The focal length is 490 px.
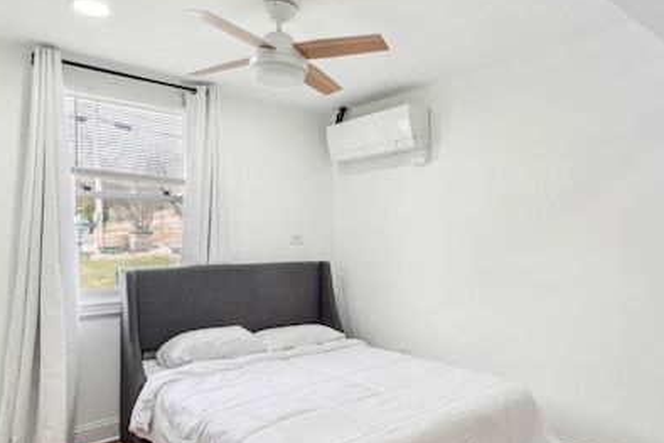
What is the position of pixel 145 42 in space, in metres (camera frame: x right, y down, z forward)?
(-1.08, -1.04, 2.92)

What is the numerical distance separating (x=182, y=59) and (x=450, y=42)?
1676mm

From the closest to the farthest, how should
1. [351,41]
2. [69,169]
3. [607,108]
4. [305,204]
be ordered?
[351,41] → [607,108] → [69,169] → [305,204]

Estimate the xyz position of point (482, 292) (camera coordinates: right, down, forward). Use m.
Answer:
(1.00, 0.47, 3.16)

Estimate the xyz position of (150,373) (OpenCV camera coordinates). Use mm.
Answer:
(-1086, 917, 2990)

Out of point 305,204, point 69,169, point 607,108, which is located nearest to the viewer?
point 607,108

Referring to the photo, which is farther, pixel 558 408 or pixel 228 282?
pixel 228 282

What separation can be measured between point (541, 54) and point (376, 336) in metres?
2.35

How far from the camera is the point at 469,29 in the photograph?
2629mm

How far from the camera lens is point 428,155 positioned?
352 cm

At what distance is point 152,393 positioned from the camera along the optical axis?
106 inches

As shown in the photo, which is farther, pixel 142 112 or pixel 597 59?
pixel 142 112

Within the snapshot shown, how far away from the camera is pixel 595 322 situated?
8.54 feet

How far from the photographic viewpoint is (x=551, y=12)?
2.40m

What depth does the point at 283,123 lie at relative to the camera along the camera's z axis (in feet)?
13.5

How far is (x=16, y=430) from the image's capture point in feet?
9.12

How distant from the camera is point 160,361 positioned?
308cm

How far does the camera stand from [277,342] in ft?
11.0

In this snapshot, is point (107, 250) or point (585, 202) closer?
point (585, 202)

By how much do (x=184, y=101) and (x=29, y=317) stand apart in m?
1.74

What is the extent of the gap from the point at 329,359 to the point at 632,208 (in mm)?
1956

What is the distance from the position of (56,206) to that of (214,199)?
1.01 metres

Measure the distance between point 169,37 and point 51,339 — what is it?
1.84 meters
